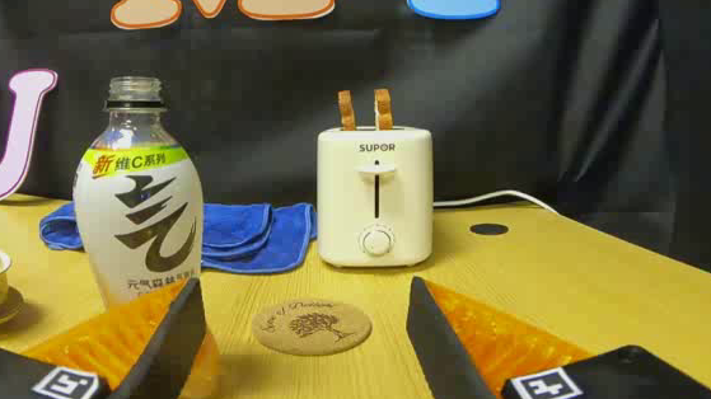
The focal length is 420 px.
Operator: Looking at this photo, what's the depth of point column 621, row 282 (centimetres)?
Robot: 34.2 centimetres
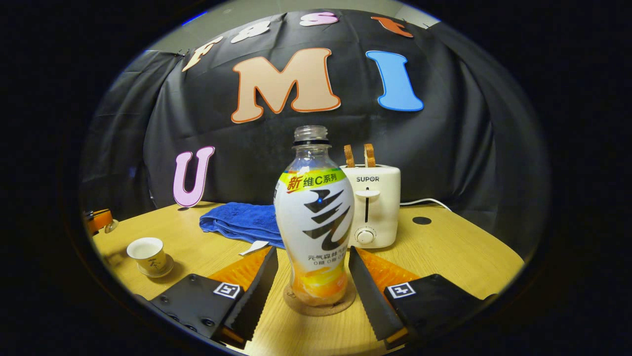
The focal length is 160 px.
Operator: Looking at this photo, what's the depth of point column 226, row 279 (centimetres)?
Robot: 7.6 centimetres
